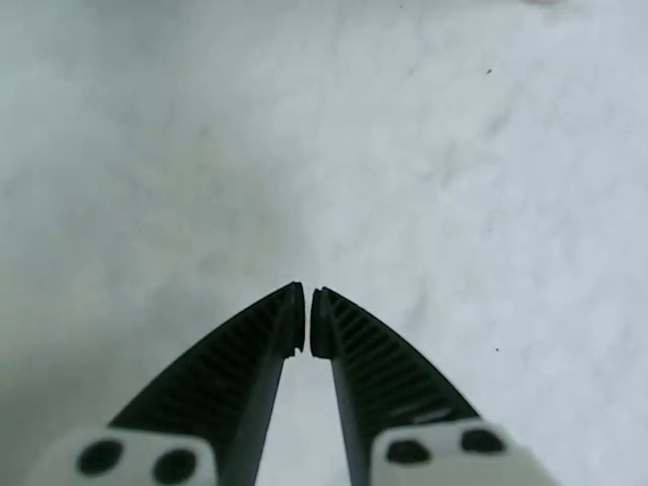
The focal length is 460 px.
Prompt: How far is the spot at pixel column 218, row 447 away from the spot at pixel column 266, row 348 in m? A rough figure will do. Digits only.
Response: 0.03

Prompt: Depth check: is the spot at pixel column 548, row 436 in front of the spot at pixel column 218, row 447 from the camera's point of view? Reply YES or NO.
Response: NO.

Prompt: Is it more than 0.098 meters from the camera to the spot at pixel column 240, row 259? Reply YES or NO.
Response: YES.

